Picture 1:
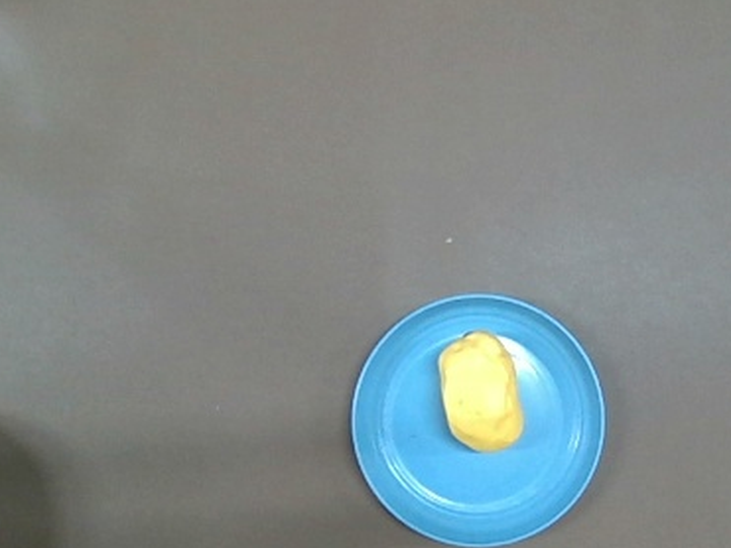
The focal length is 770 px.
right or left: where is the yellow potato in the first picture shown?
Right.
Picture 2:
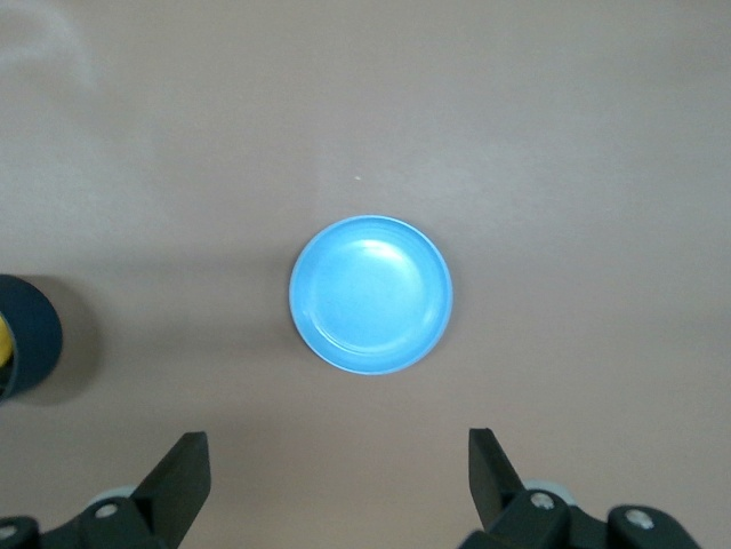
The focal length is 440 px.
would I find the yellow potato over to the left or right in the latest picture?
Left.
